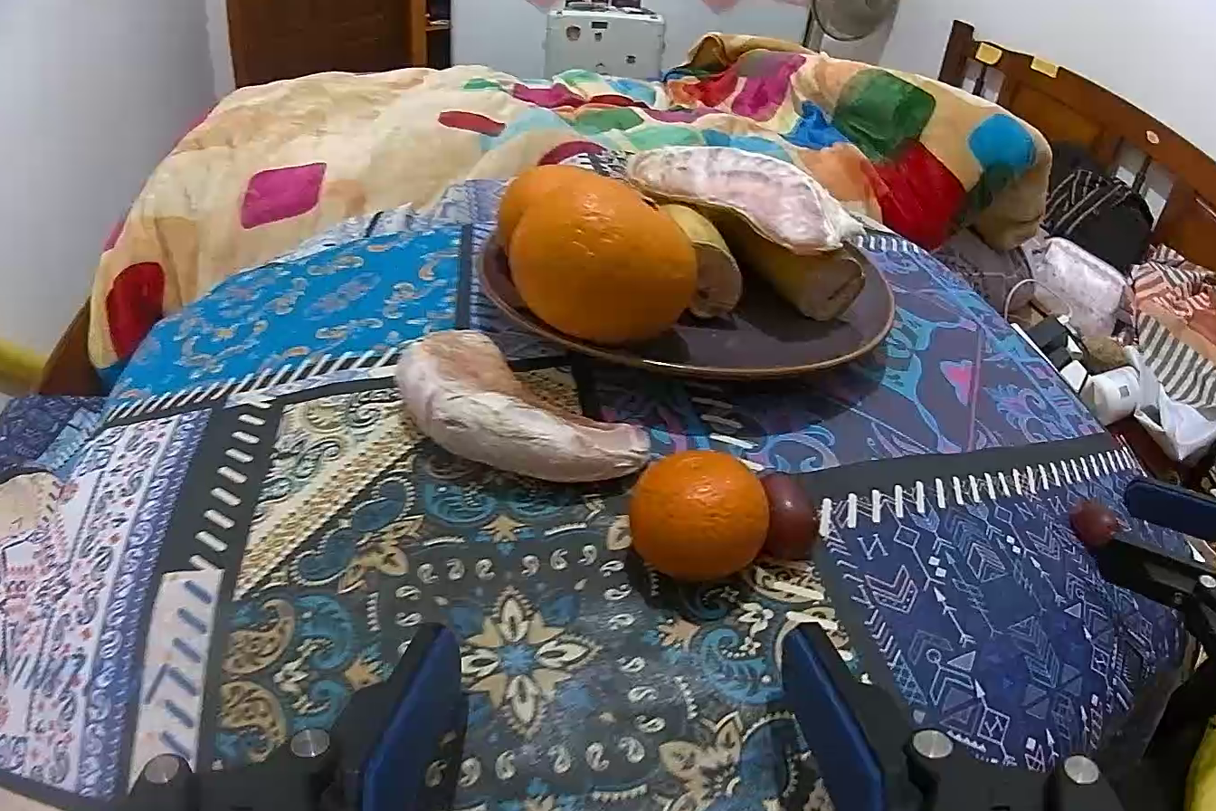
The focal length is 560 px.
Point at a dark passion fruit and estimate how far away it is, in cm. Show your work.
Position in the image: (790, 504)
Opposite edges: (789, 476), (791, 560)
Apparent span = √((791 - 789)² + (560 - 476)²) = 84 px
True span ≈ 2.4 cm
Depth = focal length · true span / apparent span = 560 · 2.4 / 84 = 16.0 cm
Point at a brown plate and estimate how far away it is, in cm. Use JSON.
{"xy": [811, 338], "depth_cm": 22.1}
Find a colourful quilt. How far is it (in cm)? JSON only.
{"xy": [802, 105], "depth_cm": 67.3}
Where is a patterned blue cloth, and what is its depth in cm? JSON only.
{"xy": [529, 673], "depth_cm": 13.2}
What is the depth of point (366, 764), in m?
0.067
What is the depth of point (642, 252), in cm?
16.7
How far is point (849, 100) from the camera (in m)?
0.610
